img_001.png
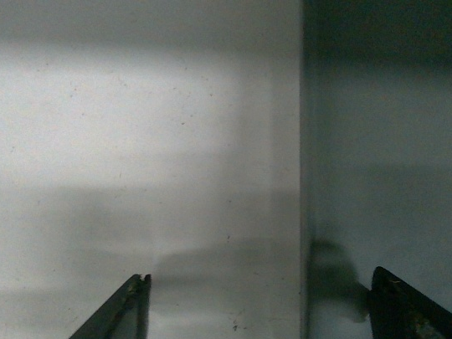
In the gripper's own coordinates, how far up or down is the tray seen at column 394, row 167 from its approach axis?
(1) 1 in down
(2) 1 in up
2

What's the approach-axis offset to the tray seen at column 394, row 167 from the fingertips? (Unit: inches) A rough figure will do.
1 in

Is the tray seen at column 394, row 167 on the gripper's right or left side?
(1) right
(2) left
1

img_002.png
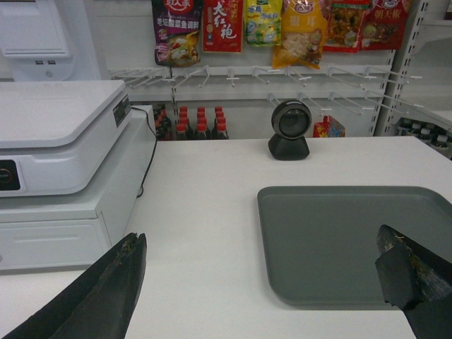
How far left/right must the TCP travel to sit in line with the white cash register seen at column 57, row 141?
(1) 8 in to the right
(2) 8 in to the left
2

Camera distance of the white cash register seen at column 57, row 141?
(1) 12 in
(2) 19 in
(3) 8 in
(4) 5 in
1

